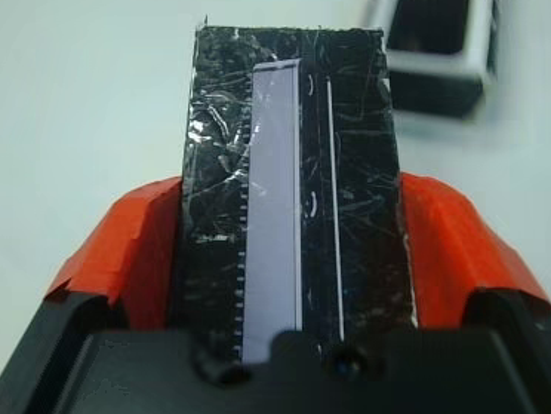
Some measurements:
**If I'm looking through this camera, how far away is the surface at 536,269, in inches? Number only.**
5.2

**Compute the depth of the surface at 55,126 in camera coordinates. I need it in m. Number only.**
0.199

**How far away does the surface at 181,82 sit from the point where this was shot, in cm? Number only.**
20.4

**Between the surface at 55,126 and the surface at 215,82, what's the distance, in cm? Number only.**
10.1

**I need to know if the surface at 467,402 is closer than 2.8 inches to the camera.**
yes

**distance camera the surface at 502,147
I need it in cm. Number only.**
16.0

